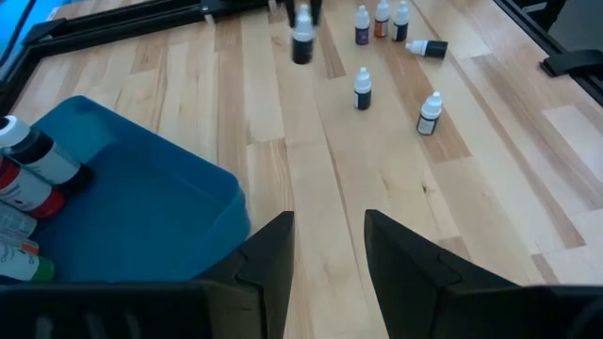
**Taking x to grow rightward, would the offset dx = x_object - x_centre for the small whitish food coloring bottle at (431, 106) be negative or positive?**
Positive

**For a person standing where the camera is and facing the same way, which hand, right or left, is nearer to the red-bodied bottle at (25, 192)?**
Left

**Trimming a strip off just one side edge, which side, left or right, would you crop to cut out the small whitish food coloring bottle at (431, 106) but keep the dark bottle at (30, 146)?**
Right

**Which way would a fan aimed from the white-capped bottle at (400, 18) at the red-bodied bottle at (25, 192) push the air, left or right as seen by the camera?**
Left

